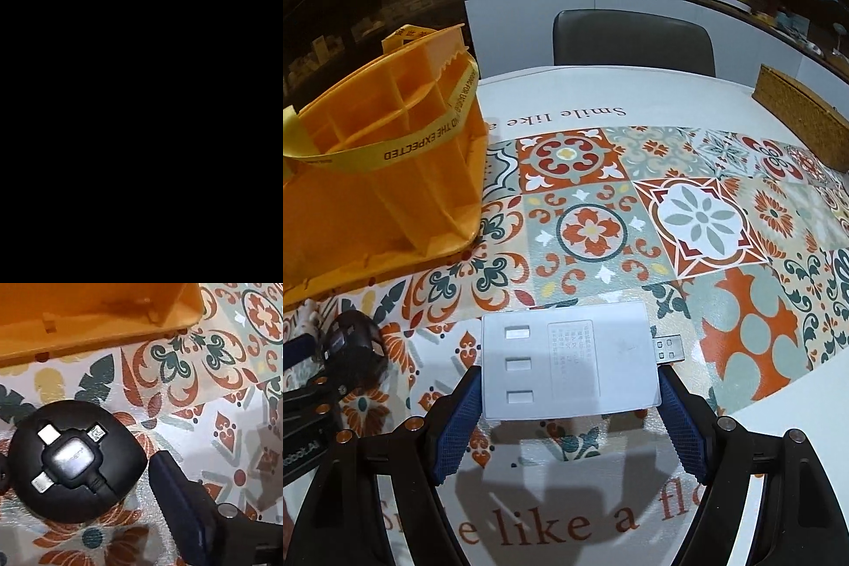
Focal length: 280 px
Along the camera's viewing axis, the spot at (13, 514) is 11.9 centimetres out.
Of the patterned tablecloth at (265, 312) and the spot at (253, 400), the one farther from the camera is the patterned tablecloth at (265, 312).
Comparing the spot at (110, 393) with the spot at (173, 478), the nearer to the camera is the spot at (173, 478).
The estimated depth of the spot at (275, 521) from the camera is 16.4 centimetres.
